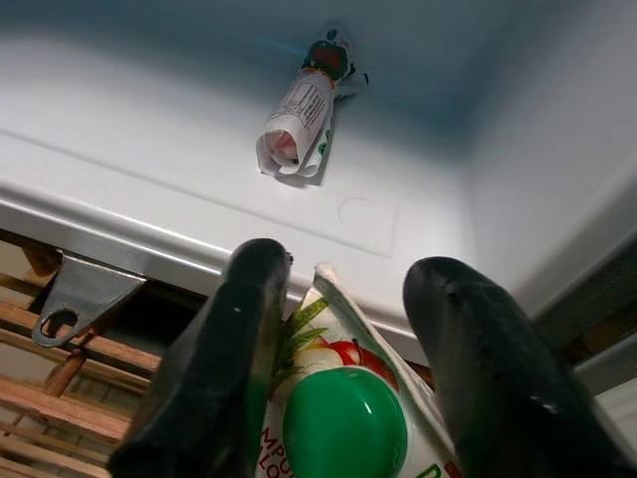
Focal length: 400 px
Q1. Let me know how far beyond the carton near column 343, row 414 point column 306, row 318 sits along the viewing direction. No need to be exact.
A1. About 0.02 m.

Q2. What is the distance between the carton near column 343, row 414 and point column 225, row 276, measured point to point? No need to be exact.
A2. About 0.04 m.

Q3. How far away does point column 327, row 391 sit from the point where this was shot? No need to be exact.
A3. 0.09 m or so.

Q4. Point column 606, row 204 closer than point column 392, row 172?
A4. yes

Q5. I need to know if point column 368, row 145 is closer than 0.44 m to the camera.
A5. yes

